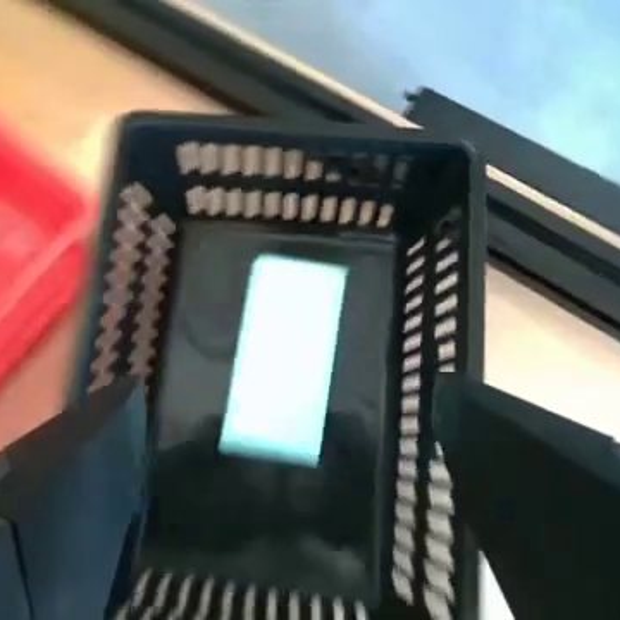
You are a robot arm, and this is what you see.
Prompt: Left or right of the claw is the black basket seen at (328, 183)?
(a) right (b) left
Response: (a) right

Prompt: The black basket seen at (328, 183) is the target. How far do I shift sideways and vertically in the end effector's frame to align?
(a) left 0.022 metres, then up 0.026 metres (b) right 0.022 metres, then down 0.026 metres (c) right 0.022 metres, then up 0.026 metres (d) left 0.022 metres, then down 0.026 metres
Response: (c) right 0.022 metres, then up 0.026 metres

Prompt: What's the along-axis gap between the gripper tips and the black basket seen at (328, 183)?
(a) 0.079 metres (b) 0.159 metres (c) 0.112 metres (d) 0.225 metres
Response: (c) 0.112 metres

